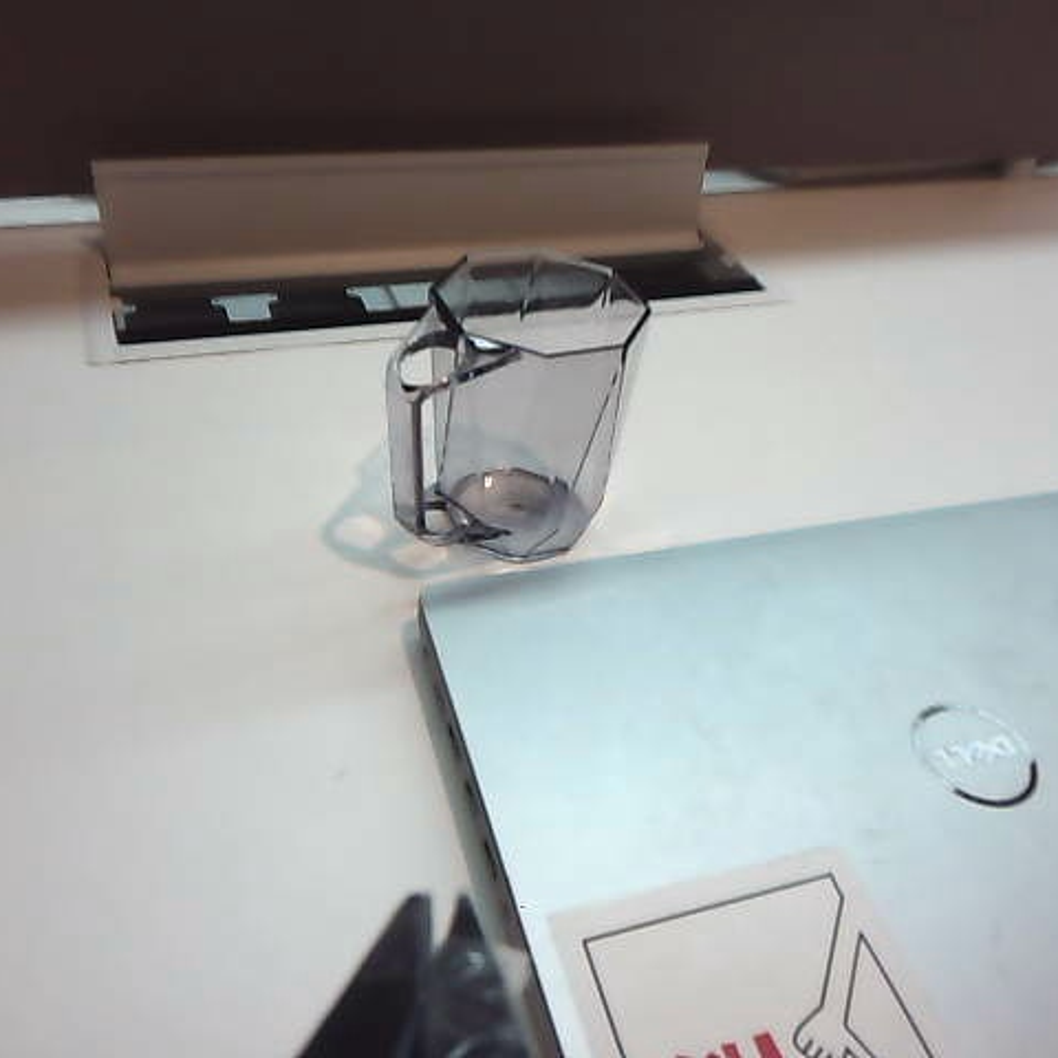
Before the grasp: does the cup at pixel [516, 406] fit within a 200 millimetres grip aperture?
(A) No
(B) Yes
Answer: B
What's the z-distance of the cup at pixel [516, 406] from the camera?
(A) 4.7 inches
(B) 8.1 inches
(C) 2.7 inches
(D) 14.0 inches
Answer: D
